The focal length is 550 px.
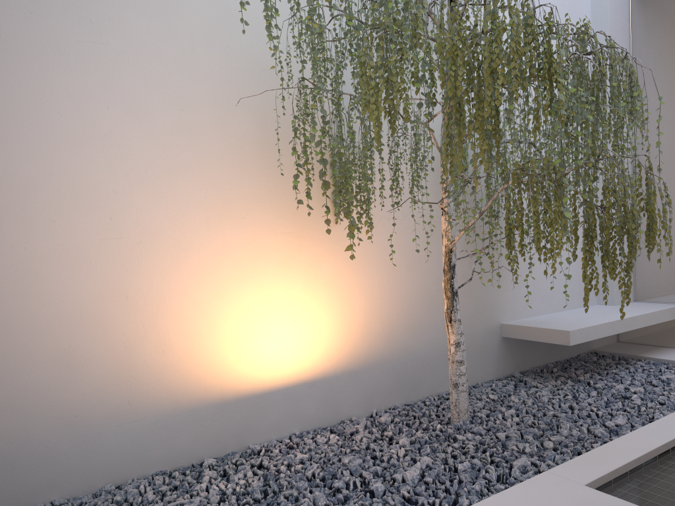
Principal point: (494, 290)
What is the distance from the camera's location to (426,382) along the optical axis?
12.4 ft

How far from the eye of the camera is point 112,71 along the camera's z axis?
2.54 meters

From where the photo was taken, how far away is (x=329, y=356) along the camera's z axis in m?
3.30

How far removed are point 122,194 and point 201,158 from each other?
0.39 metres

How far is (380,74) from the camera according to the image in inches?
88.6

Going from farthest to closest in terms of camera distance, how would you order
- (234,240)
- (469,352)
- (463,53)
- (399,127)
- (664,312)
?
(664,312), (469,352), (399,127), (234,240), (463,53)

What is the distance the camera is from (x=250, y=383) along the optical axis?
9.86ft

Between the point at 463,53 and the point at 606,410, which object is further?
the point at 606,410

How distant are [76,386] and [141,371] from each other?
25 centimetres

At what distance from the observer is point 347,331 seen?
3.37 m

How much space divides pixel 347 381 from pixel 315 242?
0.86 metres

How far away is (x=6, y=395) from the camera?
2.35 metres

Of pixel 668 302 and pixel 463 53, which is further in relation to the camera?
pixel 668 302

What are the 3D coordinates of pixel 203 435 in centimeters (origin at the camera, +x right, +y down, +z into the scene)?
(-148, 75, 286)

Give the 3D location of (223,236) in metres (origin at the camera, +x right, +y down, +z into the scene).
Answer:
(-1.41, -0.28, 2.88)

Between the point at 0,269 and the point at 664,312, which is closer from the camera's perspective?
the point at 0,269

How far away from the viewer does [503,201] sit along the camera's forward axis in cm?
417

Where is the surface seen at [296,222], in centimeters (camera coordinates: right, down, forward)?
(-112, -39, 314)

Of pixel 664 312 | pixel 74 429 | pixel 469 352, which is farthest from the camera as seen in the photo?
pixel 664 312

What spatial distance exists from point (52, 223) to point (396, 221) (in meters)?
1.74

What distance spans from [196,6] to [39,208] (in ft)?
3.97

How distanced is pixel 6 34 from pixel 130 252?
0.99 metres

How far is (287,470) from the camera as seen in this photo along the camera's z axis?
266 cm
